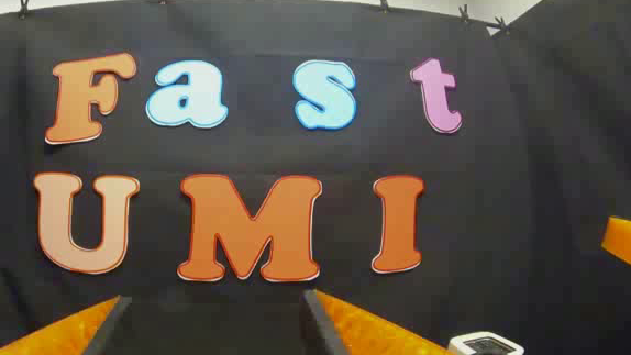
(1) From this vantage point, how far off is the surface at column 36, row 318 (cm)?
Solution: 67.7 centimeters
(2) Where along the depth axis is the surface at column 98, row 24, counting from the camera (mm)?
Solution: 877 millimeters
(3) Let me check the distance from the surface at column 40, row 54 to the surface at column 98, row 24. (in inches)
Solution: 9.1 inches
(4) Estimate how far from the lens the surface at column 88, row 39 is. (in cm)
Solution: 85.4 centimeters
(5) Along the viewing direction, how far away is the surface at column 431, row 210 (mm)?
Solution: 944 millimeters
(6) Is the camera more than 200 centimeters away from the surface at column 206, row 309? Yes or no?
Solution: no
